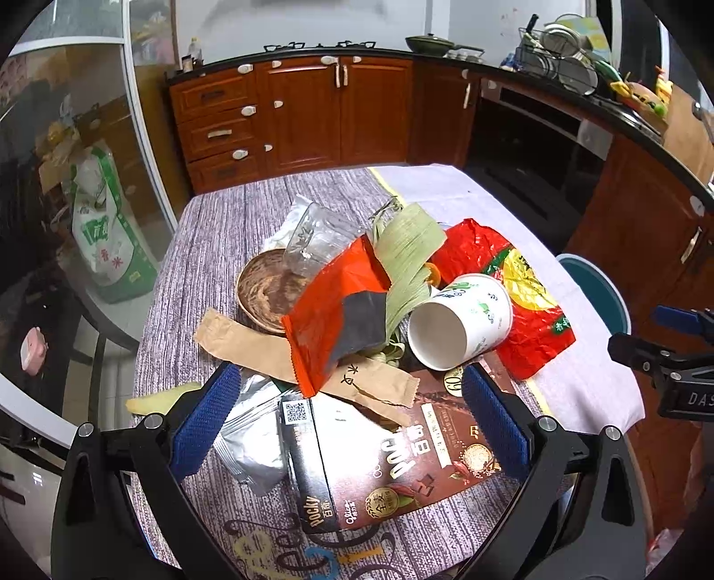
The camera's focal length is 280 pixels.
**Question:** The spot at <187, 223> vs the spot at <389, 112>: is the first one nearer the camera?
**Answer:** yes

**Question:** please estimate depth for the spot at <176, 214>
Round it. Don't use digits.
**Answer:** one hundred four centimetres

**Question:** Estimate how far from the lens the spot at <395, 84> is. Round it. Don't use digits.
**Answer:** one hundred twelve centimetres

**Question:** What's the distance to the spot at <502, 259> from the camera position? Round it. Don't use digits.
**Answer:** twenty-four centimetres

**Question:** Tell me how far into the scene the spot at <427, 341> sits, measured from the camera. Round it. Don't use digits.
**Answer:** twenty centimetres

